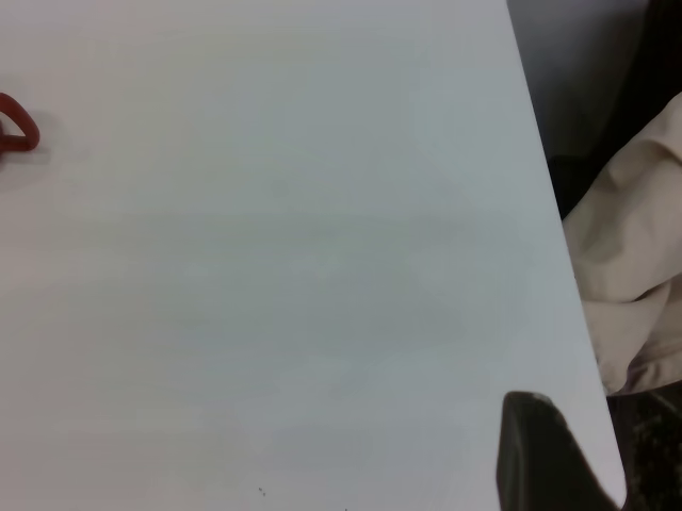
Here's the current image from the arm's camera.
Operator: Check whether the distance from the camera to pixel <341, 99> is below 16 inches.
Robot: no
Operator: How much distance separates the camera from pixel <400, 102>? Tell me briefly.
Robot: Roughly 24.3 inches from the viewpoint.
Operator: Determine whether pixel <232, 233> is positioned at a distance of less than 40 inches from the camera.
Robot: yes
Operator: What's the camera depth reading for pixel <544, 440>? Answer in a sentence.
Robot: The depth is 4.1 inches.
